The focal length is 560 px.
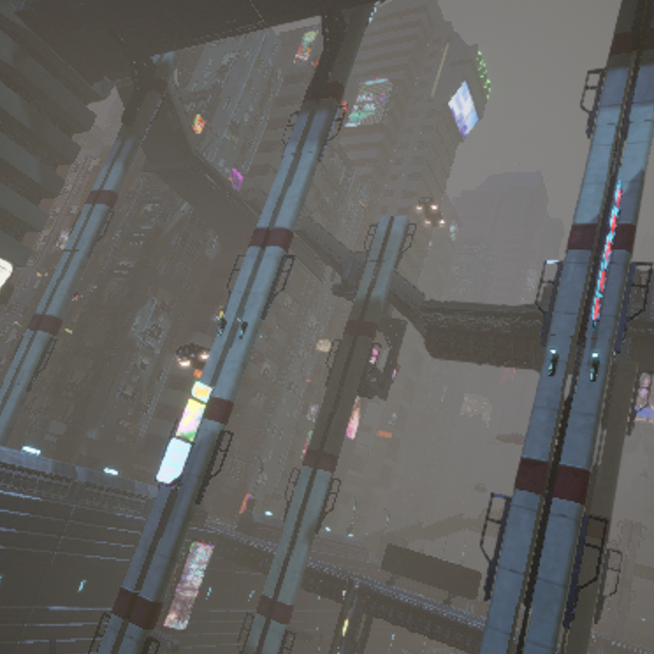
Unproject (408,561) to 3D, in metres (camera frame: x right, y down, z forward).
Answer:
(6.38, 18.24, 41.51)

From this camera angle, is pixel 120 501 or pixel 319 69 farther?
pixel 120 501

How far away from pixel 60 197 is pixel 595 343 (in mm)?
63973

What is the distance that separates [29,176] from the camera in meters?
42.8

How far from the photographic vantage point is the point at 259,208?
4873cm

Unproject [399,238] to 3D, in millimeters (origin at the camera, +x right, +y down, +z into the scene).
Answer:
(5089, -5831, 38881)

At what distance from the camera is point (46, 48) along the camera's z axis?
43.8 m

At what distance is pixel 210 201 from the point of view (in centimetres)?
5088

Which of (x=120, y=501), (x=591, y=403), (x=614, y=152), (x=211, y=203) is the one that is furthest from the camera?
(x=211, y=203)

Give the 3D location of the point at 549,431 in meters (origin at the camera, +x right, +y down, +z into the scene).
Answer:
(7.43, 3.54, 18.05)

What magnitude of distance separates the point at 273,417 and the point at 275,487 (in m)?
9.33

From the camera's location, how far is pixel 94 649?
35319 mm

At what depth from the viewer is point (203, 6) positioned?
3531 cm

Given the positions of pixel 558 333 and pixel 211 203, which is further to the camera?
pixel 211 203

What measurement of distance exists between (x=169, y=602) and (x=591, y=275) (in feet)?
119

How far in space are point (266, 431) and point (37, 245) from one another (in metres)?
32.5

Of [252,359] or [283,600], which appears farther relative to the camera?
[252,359]

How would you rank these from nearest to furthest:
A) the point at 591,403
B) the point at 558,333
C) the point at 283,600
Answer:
1. the point at 591,403
2. the point at 558,333
3. the point at 283,600

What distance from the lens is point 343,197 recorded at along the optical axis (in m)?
74.5

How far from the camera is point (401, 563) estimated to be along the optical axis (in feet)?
137

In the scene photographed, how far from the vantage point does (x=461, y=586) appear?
3888 centimetres

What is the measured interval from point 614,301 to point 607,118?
26.2 feet

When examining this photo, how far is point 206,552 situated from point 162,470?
22788mm
